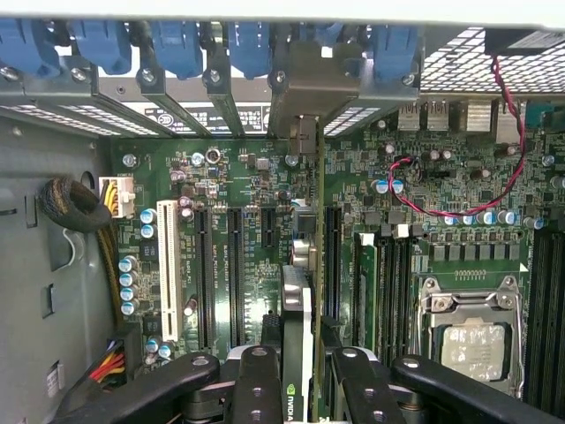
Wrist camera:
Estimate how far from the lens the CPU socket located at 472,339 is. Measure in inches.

9.1 inches

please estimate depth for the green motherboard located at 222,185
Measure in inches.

8.6 inches

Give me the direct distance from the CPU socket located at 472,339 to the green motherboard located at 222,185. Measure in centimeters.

19.5 centimeters

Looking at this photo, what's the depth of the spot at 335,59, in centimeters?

10.4 centimeters

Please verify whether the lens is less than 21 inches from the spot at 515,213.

Yes

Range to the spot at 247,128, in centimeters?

19.1 centimeters

